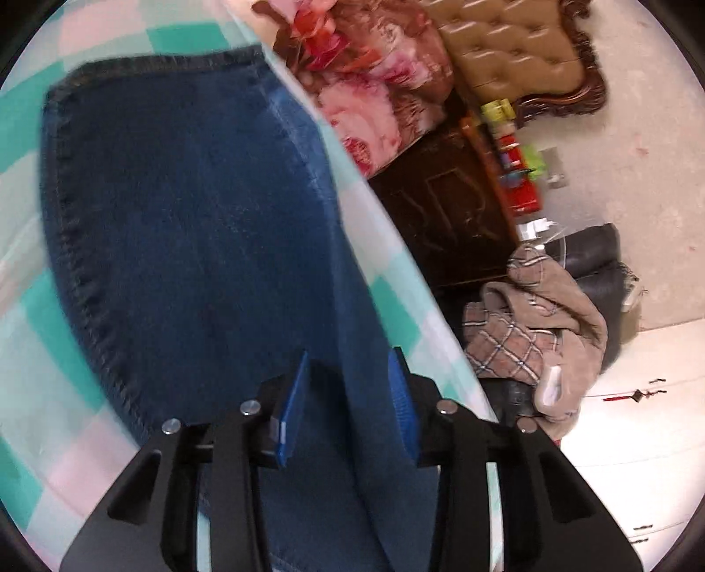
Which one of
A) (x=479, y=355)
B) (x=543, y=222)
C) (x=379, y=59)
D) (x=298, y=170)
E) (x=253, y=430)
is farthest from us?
(x=543, y=222)

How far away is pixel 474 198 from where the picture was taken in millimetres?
656

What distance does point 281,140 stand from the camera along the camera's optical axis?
12.9 centimetres

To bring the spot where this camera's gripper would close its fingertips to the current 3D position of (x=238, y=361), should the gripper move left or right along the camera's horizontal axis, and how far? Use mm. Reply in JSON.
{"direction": "left", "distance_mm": 46}

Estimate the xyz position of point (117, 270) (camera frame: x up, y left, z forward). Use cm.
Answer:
(0.7, 8.5, 7.2)

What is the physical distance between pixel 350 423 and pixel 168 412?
3.57 inches

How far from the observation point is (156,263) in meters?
0.09

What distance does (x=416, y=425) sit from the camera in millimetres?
71

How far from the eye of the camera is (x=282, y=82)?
132 millimetres

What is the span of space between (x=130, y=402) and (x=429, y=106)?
2.817ft

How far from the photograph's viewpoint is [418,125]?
0.59 meters

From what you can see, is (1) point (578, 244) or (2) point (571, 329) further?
(1) point (578, 244)

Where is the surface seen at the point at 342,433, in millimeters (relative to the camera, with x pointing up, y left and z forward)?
(-75, 5, 128)

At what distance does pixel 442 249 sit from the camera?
2.646ft

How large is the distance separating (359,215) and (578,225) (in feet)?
4.07

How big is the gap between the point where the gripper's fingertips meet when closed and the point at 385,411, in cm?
3.8

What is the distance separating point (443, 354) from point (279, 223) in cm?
16.0

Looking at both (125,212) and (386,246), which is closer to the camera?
(125,212)

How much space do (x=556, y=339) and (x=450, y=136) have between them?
0.60 metres

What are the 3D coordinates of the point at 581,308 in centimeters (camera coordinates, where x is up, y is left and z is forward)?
(-5.1, -64.7, 55.7)

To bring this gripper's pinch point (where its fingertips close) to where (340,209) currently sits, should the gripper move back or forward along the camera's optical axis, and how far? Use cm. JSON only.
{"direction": "forward", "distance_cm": 2.7}

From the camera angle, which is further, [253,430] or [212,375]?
[212,375]

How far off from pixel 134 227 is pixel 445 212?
760 millimetres

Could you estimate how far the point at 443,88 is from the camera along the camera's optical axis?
56.9 centimetres

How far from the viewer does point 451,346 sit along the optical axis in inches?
8.53

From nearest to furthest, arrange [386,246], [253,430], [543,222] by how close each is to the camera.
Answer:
[253,430]
[386,246]
[543,222]

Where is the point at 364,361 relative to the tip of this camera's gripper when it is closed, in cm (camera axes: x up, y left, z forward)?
(-0.3, -0.7, 0.9)
